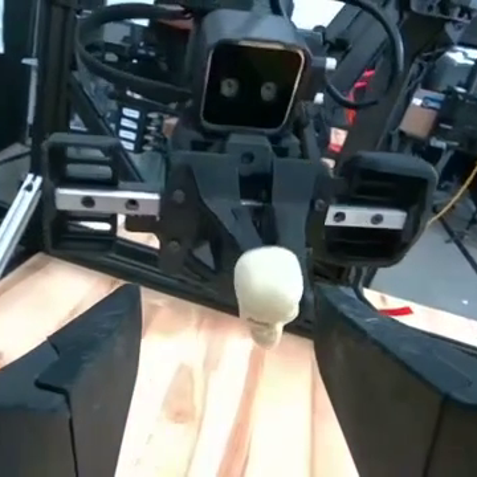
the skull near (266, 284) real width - 2 cm.
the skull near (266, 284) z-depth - 13 cm.
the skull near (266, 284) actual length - 3 cm.
